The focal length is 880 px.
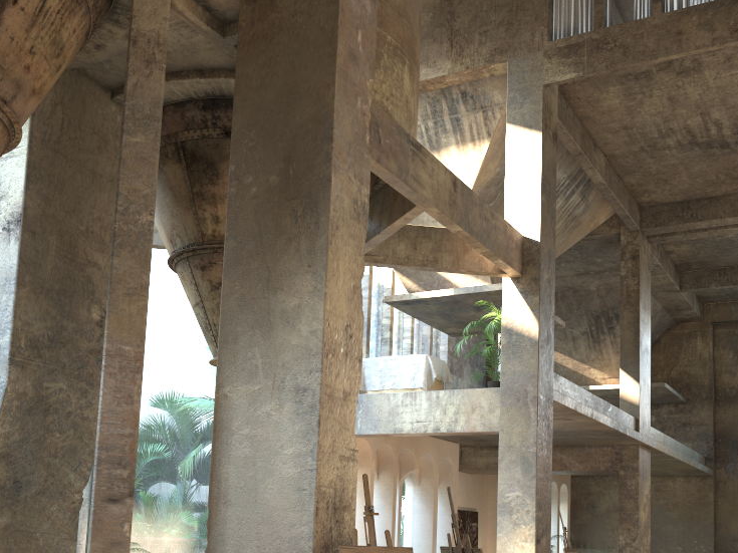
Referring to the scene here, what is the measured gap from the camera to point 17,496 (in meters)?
8.79

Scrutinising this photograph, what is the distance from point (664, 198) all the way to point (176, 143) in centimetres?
1326

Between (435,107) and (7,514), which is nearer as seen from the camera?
(7,514)

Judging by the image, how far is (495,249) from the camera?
13.0 meters

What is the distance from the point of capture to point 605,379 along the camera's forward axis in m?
27.0

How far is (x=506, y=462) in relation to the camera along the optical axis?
43.2 ft

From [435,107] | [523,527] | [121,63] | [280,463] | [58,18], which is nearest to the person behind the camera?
[280,463]

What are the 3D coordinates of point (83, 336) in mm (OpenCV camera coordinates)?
(-3061, 646, 9490)

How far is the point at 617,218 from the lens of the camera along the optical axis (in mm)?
21133

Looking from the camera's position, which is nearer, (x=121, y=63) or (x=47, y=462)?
(x=47, y=462)

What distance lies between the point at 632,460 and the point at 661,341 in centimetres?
1039

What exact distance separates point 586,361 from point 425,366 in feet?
42.1

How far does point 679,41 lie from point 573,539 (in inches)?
752

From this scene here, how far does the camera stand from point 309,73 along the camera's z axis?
311 inches

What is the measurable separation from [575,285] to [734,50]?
11262mm

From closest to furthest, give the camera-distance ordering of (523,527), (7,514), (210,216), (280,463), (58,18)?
(280,463) → (58,18) → (7,514) → (210,216) → (523,527)

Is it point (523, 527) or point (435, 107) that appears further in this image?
point (435, 107)

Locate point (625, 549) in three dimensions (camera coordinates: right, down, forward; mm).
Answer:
(5671, 5985, 18820)

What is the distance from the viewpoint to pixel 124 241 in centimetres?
750

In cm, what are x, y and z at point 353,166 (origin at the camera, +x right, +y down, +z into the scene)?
(-13, -93, 782)

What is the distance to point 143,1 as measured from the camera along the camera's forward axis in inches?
320

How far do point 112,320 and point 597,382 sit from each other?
2205cm

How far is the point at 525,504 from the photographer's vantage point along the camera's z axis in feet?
42.1
